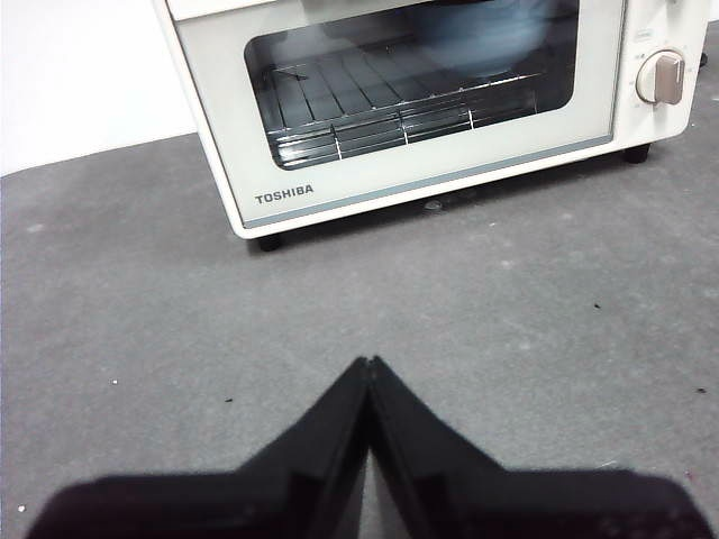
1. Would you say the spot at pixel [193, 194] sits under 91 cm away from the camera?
yes
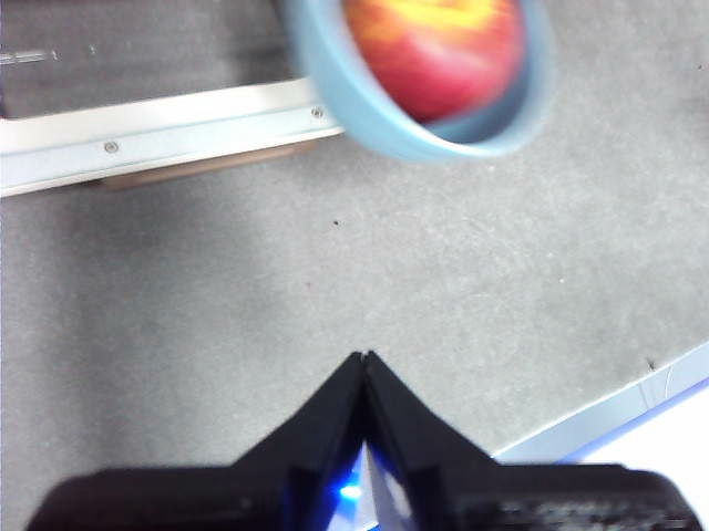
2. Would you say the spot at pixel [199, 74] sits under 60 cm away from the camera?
yes
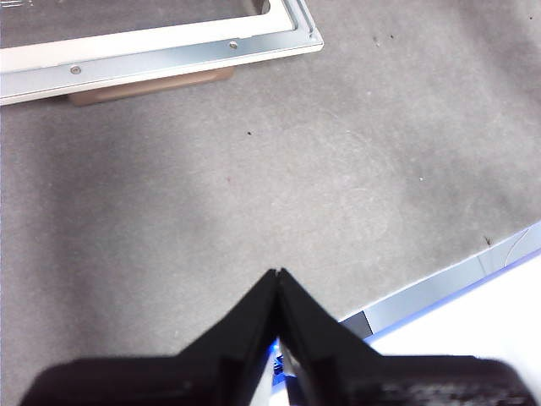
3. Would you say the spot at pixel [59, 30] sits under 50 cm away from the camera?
yes
